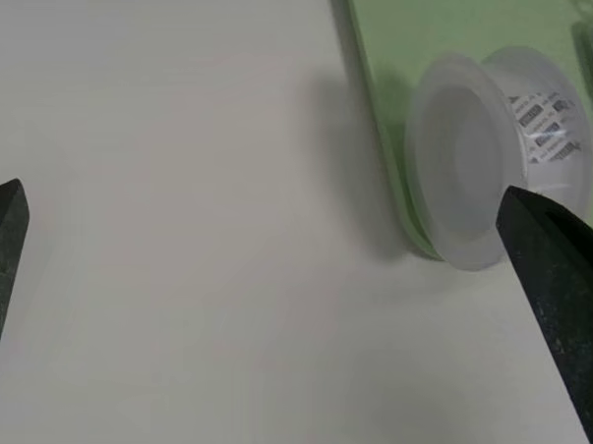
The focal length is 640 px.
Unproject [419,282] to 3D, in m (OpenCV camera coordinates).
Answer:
(0.066, 0.033, 0.361)

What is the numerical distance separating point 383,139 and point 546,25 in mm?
140

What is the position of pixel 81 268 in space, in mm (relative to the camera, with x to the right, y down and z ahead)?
(-111, 24, 316)

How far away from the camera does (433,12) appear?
0.400m

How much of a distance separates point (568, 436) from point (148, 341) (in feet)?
0.765

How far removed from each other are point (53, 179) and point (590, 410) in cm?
28.5

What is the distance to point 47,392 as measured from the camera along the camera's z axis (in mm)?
299

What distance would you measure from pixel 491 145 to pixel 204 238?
0.147 m

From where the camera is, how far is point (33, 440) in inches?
11.53

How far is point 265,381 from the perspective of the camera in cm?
32.7

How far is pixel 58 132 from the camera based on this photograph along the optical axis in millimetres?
328

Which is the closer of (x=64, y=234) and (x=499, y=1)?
(x=64, y=234)

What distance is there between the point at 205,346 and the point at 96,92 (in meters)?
0.150

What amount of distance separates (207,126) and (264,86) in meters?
0.041

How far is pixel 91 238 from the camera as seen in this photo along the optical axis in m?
0.321

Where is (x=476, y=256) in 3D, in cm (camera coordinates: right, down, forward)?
(8.7, 1.7, 32.8)

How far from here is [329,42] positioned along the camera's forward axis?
1.247 ft

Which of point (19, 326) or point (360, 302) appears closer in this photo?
point (19, 326)

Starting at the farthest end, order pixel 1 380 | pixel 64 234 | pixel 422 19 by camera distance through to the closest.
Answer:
pixel 422 19 → pixel 64 234 → pixel 1 380

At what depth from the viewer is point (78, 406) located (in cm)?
30.1

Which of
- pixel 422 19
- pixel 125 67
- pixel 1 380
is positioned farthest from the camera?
pixel 422 19

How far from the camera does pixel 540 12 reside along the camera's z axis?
419mm

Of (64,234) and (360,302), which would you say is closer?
(64,234)
